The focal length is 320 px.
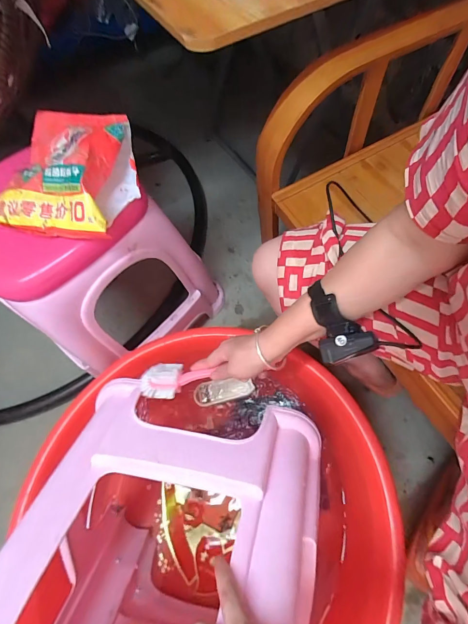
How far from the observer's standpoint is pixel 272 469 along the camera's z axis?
0.487 metres

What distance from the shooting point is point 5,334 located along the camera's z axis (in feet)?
3.145

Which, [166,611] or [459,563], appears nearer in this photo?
[459,563]

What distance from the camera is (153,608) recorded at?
0.659 metres

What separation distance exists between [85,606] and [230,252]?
31.92 inches

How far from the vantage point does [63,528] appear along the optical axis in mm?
412

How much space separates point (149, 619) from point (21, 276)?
2.062ft

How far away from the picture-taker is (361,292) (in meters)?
0.364

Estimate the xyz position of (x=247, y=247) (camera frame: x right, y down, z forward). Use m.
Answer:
(0.048, -0.224, 1.016)

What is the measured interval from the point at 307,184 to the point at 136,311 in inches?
25.05

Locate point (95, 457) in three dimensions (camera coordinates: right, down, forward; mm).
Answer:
(-180, 186, 473)

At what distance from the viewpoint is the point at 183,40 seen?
364 mm

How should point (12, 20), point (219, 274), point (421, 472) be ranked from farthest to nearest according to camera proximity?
1. point (219, 274)
2. point (421, 472)
3. point (12, 20)

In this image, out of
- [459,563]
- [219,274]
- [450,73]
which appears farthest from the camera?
[219,274]

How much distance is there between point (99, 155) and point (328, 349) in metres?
0.451

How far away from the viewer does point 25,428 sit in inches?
34.37

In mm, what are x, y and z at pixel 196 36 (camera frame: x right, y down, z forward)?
(-46, -350, 360)

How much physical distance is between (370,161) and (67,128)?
1.975ft

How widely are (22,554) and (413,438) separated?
2.500 ft

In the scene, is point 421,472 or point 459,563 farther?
point 421,472

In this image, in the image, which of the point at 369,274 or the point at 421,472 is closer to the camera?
the point at 369,274

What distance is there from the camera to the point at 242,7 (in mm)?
376

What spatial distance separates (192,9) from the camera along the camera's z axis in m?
0.378
